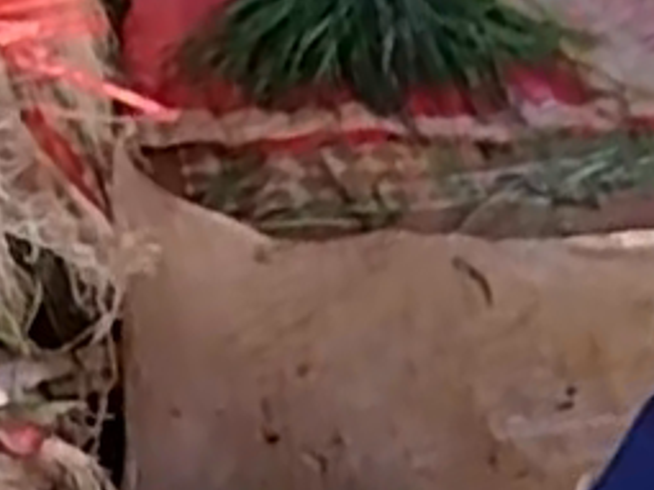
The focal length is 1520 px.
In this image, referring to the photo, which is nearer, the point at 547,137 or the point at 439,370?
the point at 439,370

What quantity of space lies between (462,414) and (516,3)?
804 millimetres

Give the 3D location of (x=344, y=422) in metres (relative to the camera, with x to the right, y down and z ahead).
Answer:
(0.012, 0.128, 1.107)

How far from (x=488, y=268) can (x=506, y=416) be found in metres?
0.207

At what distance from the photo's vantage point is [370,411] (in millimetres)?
1118

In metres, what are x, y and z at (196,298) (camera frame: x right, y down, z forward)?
(-0.105, 0.044, 1.225)

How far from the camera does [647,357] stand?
45.65 inches

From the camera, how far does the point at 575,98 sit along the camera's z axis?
1628mm

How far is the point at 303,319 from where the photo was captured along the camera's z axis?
1222mm

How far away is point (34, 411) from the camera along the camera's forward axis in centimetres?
68.9

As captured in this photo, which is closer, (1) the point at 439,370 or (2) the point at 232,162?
(1) the point at 439,370

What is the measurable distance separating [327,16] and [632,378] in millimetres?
679

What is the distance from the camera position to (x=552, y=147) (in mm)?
1522

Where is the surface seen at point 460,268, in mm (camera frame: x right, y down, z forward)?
(110, 20, 1296)

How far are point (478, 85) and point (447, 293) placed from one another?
427 mm

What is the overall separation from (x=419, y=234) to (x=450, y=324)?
151 mm

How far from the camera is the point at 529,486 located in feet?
3.407

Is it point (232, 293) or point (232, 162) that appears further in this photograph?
point (232, 162)

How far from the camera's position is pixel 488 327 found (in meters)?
1.214

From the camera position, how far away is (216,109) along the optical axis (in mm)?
1517

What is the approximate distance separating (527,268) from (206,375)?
31.1 cm
